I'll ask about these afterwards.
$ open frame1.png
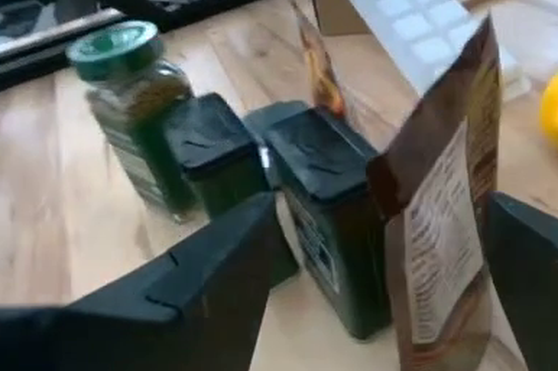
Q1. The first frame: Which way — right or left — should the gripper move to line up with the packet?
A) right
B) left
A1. A

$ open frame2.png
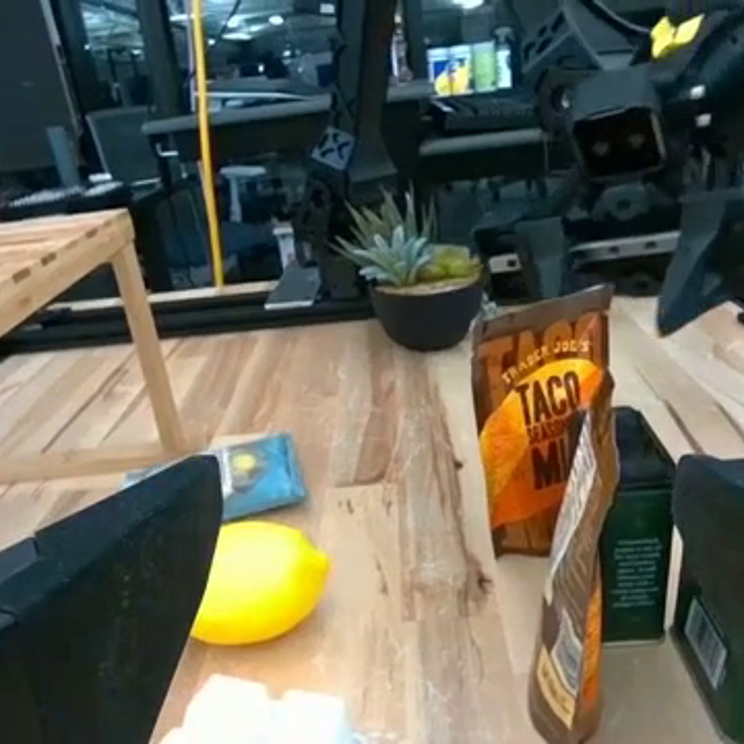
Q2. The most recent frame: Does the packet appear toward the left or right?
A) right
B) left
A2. A

